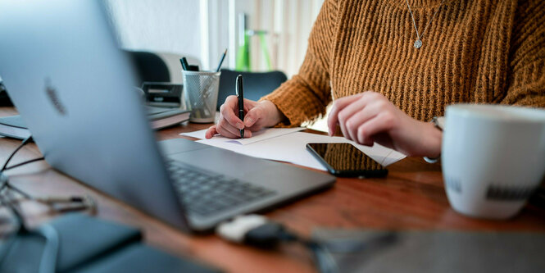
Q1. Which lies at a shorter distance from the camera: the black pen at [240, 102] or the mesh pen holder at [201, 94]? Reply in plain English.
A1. It looks like the black pen is nearer.

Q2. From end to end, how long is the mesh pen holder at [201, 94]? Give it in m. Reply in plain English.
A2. Approximately 0.102 m.

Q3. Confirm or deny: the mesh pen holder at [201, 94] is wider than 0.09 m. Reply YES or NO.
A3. NO

